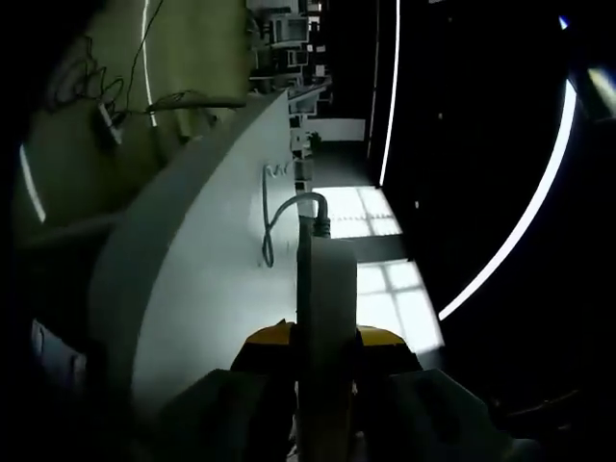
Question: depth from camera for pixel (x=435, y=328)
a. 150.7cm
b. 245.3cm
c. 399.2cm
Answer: b

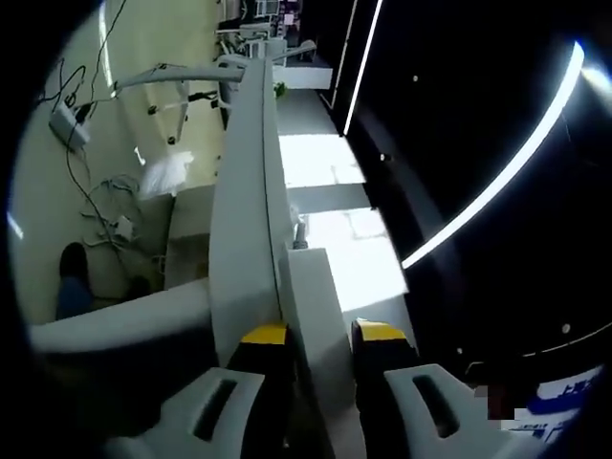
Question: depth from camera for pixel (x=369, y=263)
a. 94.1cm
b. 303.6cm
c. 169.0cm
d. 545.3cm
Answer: b

